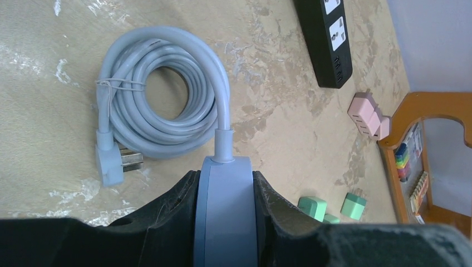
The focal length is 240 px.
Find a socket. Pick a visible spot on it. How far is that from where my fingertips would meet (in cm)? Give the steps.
Where the fingertips would meet: at (226, 176), depth ≈ 14.8 cm
Socket: at (321, 16), depth ≈ 29.3 cm
Forward = object depth - fingertip depth = 29.3 - 14.8 = 14.5 cm
Right of the fingertips ≈ 10.9 cm
Down from the fingertips ≈ -17.2 cm
Straight-line distance = √(forward² + right² + down²) = √(14.5² + 10.9² + (-17.2)²) = 25.0 cm
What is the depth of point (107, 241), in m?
0.044
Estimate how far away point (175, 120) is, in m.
0.211
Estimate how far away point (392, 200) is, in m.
0.649
